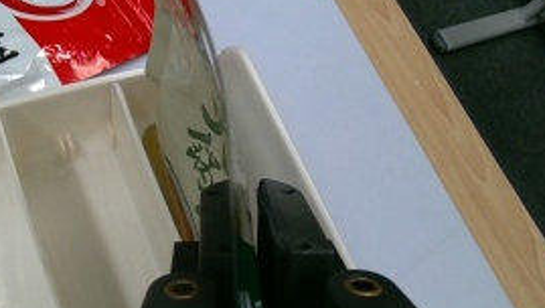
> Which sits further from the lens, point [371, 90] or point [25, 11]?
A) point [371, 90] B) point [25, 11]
A)
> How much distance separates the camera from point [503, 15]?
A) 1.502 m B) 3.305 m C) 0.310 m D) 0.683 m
A)
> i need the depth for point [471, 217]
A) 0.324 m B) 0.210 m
A)
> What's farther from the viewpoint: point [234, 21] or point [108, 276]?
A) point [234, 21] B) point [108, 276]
A)
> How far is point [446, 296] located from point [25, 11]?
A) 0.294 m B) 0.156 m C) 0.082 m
A)
